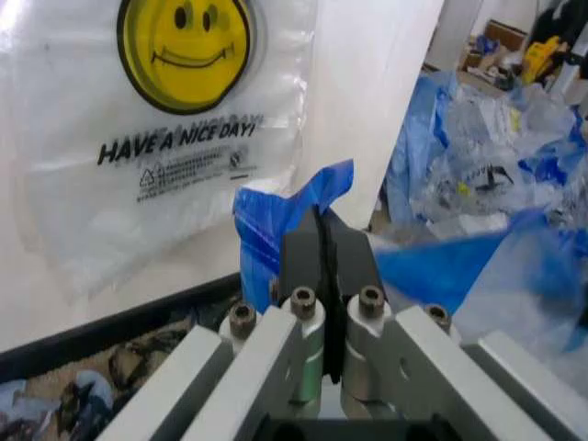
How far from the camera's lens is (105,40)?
25.6 cm

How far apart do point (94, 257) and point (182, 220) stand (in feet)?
0.348

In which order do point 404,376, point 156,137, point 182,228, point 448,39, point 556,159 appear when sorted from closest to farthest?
point 404,376, point 156,137, point 182,228, point 556,159, point 448,39

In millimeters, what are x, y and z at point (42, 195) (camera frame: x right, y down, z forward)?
(-214, -17, 254)

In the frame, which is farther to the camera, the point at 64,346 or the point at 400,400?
the point at 64,346

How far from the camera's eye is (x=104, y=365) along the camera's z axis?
46.8 cm

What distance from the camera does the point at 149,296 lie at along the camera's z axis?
0.499m

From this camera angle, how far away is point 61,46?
0.775 ft

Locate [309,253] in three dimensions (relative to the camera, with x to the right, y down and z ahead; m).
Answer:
(0.006, 0.008, 0.104)

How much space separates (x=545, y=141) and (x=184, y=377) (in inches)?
45.18

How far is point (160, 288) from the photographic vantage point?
19.87 inches

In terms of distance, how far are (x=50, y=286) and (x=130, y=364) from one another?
14.9cm

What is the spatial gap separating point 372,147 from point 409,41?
17.1 centimetres

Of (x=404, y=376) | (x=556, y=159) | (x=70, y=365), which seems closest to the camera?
(x=404, y=376)

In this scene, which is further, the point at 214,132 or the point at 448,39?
the point at 448,39

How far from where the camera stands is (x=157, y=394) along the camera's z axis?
6.2cm

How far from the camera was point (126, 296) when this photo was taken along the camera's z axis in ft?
1.551

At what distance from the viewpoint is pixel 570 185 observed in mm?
839

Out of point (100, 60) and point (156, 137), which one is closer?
point (100, 60)

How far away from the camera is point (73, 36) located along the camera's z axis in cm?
24.0

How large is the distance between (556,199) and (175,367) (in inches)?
40.92

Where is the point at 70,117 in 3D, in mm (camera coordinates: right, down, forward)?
(-190, -68, 254)

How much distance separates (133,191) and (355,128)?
1.400 feet
